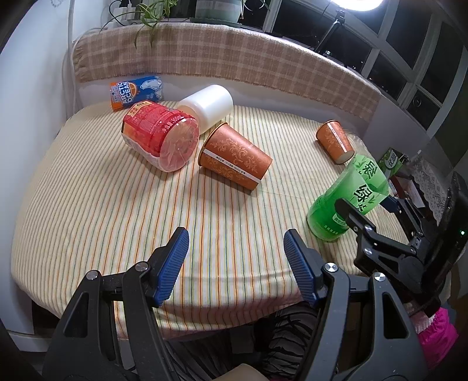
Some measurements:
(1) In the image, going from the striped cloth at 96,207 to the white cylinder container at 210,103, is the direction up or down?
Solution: up
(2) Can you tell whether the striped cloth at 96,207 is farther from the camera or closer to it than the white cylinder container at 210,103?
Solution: closer
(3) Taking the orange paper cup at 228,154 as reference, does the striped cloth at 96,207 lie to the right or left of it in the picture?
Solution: left
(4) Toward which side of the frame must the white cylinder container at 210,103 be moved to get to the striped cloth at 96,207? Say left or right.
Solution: left
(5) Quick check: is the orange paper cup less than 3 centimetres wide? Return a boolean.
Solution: false
